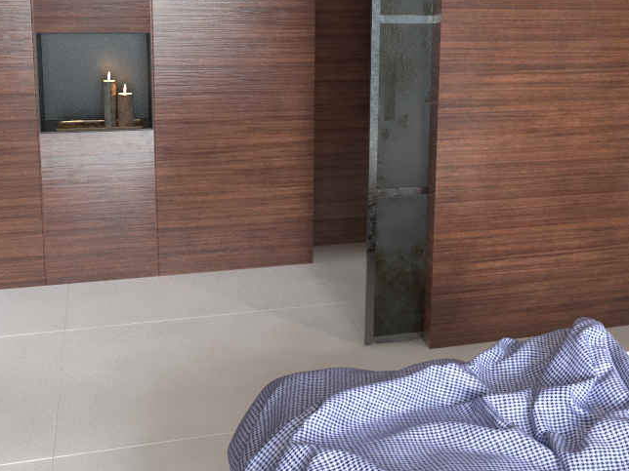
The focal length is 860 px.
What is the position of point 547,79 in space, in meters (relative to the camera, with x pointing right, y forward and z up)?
(1.00, 3.61, 0.67)

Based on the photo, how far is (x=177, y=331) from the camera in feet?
13.4

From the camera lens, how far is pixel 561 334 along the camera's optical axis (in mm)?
2565

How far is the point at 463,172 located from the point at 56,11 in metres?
2.15

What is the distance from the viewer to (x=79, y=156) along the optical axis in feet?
14.7

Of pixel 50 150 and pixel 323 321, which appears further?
pixel 50 150

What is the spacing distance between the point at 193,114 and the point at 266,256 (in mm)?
896

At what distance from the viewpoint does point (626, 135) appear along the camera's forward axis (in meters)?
3.78

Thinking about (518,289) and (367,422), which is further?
(518,289)

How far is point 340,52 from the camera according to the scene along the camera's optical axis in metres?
4.92

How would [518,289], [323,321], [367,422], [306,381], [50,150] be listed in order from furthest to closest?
[50,150] > [323,321] > [518,289] > [306,381] > [367,422]

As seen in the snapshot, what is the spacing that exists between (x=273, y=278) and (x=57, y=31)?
1.68 metres

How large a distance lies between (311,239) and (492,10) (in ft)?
6.17

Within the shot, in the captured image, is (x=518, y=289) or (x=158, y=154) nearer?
(x=518, y=289)

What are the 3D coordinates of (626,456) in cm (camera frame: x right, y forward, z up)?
(72, 202, -51)

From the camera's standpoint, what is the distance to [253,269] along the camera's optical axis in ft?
15.9

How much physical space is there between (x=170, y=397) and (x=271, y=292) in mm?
1146

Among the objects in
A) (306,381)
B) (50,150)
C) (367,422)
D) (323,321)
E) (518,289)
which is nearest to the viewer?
(367,422)

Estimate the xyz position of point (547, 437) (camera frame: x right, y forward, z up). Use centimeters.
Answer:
(57, 214, -49)

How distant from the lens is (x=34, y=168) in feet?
14.6

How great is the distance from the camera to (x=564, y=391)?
7.16ft

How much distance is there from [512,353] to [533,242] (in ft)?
4.54

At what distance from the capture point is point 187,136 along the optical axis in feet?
15.0
